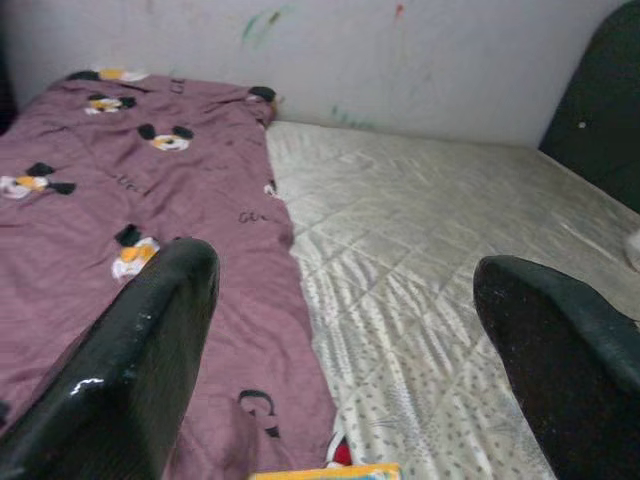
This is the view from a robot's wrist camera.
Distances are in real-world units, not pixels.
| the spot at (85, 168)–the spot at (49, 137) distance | 168 mm |
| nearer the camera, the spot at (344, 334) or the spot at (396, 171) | The spot at (344, 334) |
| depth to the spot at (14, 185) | 756 mm |
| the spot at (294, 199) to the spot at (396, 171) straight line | 392 mm |
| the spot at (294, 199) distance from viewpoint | 930 mm |
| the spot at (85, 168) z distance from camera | 839 mm |
